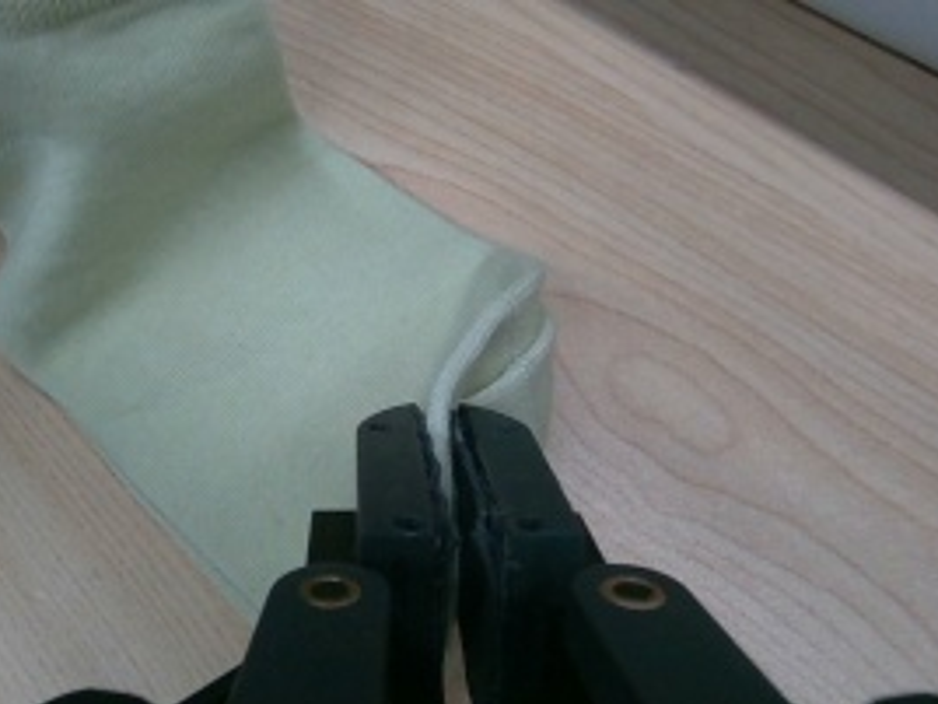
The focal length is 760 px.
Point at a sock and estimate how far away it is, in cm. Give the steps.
Location: (211, 264)
Edges: (14, 363), (292, 108)
Span in the image = √((292 - 14)² + (363 - 108)²) = 377 px
Actual span ≈ 7.9 cm
Distance = focal length × actual span / span in the image = 760 × 7.9 / 377 = 15.9 cm
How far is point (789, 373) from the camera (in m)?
0.134
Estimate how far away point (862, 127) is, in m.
0.145
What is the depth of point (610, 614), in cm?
6.6
